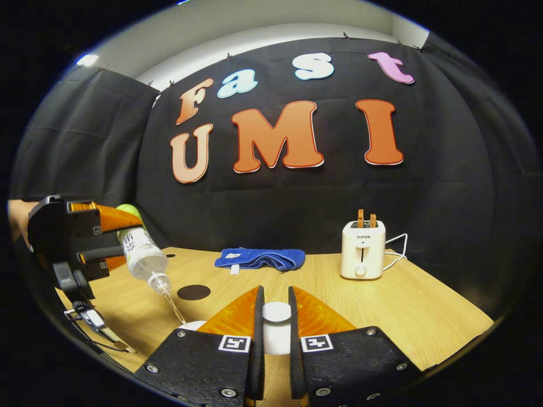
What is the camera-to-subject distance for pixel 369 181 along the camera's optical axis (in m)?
0.529

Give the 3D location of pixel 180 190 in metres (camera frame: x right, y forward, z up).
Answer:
(-0.445, 0.801, 0.076)

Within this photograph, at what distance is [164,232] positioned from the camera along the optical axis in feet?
2.779

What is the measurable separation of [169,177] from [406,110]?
1139 millimetres

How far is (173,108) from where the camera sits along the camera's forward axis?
2.945 feet

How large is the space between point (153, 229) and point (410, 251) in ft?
4.093

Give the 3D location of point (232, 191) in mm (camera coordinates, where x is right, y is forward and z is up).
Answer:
(-157, 707, 56)

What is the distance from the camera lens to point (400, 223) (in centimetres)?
49.9

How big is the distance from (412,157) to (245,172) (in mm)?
623

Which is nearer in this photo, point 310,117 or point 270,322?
point 270,322

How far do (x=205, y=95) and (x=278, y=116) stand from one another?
0.537 meters

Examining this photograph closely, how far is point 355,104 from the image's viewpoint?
0.520 m

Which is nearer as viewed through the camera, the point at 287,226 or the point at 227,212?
the point at 287,226

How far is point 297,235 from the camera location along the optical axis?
0.645m

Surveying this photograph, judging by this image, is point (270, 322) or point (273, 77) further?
point (273, 77)

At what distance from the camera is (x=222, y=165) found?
28.28 inches

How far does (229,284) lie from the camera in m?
0.446
